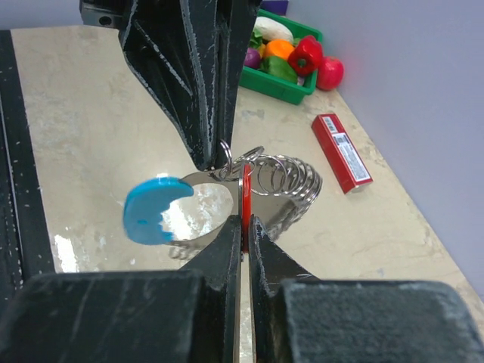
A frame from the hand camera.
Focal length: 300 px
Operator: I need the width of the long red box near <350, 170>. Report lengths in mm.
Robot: 64 millimeters
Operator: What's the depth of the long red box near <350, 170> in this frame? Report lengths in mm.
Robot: 615 millimeters
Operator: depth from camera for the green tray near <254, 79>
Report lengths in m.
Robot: 0.679 meters
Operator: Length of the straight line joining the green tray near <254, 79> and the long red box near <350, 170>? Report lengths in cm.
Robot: 29.6 centimeters
